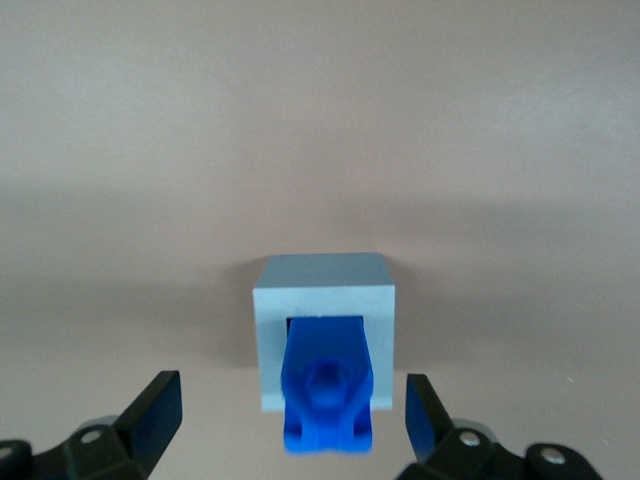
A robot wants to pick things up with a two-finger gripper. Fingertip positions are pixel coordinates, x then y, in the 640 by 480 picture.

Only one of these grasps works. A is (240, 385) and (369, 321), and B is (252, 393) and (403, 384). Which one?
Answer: B

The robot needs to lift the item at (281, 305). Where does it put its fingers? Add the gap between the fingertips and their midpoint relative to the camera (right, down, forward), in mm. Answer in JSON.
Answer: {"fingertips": [[256, 386], [396, 381]], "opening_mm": 77, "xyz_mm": [1, 79, 212]}

